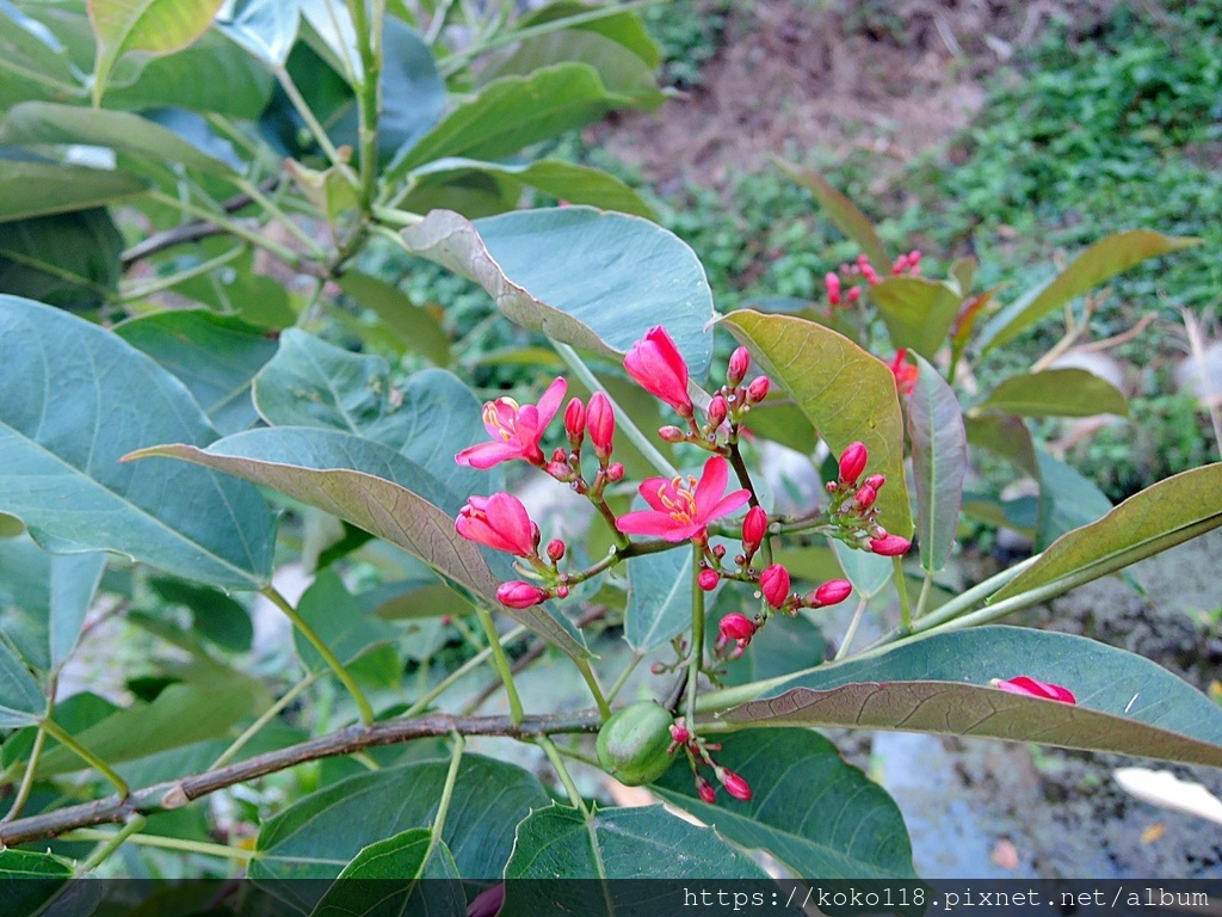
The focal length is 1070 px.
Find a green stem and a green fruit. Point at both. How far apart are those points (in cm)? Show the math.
Green stem: pixel (165, 843), depth ≈ 22.4 cm
Green fruit: pixel (637, 744), depth ≈ 19.5 cm
Gap in the image plane ≈ 10.2 cm
Depth gap = 22.4 − 19.5 = 2.9 cm
Total distance = √(gap in the image plane² + depth gap²) = √(10.2² + 2.9²) = 10.6 cm
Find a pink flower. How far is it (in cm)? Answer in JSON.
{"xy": [683, 504], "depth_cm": 19.2}
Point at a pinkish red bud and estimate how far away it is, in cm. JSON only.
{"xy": [1036, 689], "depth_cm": 17.5}
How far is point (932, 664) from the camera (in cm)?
19.6
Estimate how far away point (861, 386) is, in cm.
18.6
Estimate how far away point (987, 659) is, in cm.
19.2
